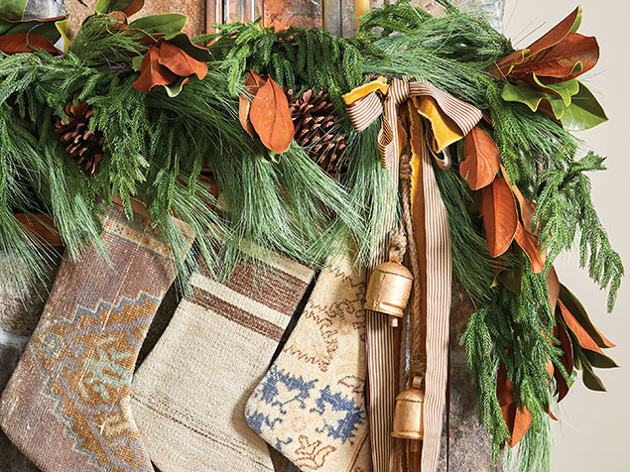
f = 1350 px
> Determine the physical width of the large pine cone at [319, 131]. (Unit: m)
0.07
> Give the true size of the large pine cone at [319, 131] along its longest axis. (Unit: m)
0.13
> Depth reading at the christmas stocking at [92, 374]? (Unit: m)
2.01
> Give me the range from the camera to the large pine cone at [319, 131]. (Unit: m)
1.95
